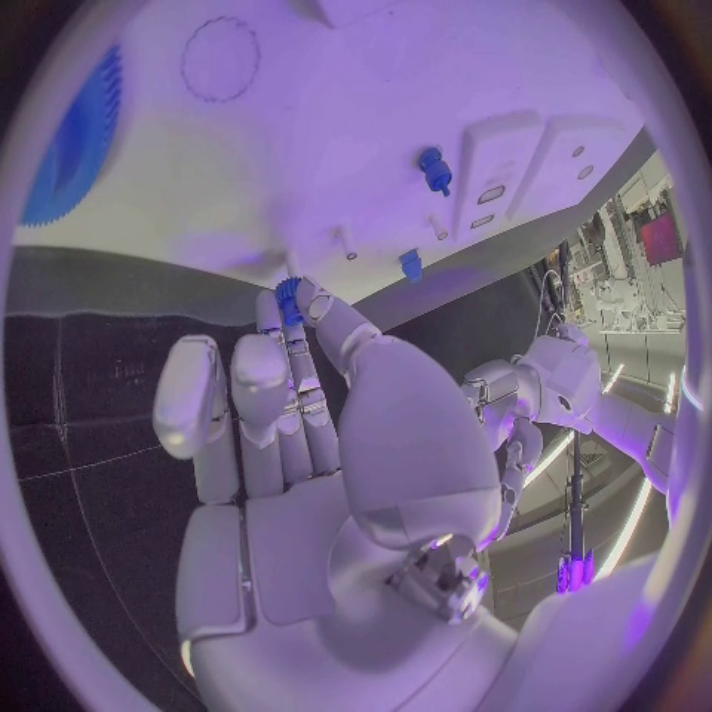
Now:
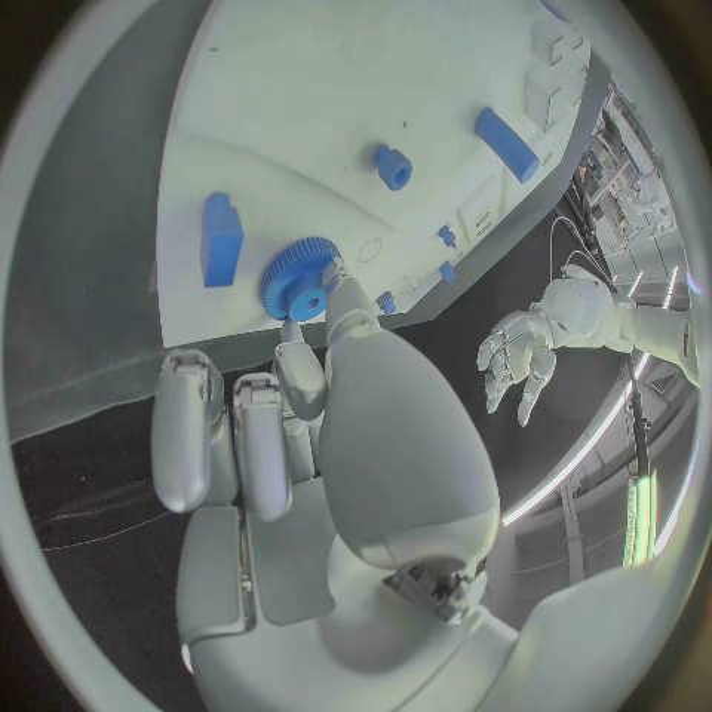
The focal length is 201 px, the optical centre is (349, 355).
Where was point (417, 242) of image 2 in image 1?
[373, 140]
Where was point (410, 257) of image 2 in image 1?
[351, 178]
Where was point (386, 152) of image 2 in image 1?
moved
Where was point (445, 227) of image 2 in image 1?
[437, 152]
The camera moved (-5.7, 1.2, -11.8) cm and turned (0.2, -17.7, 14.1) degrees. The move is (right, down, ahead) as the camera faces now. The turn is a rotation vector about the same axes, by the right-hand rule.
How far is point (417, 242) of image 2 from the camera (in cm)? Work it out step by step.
Same point in image 1: (373, 140)
Lens distortion: too large to triangulate
Depth ≈ 18.5 cm
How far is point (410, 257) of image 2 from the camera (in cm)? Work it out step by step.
Same point in image 1: (351, 178)
Lens distortion: too large to triangulate
Depth ≈ 20.5 cm
